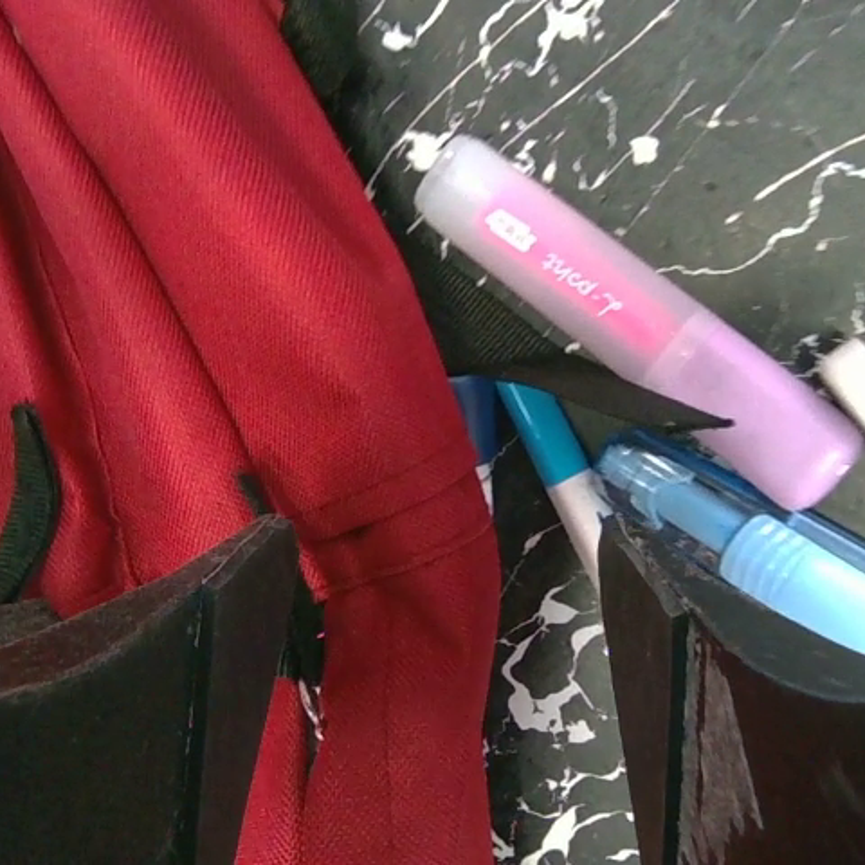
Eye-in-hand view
Looking at the picture, what's the actual width of the pink highlighter @ (575,274)? Roughly is fine. Write numbers in words. -> Two centimetres.
What is the direct line distance between the red bag @ (45,211) and the pen @ (777,566)? Roughly is fine. Write numbers in words. -> Seventeen centimetres.
I need the length of the pink highlighter @ (575,274). Roughly is fine. Write numbers in words. -> Twelve centimetres.
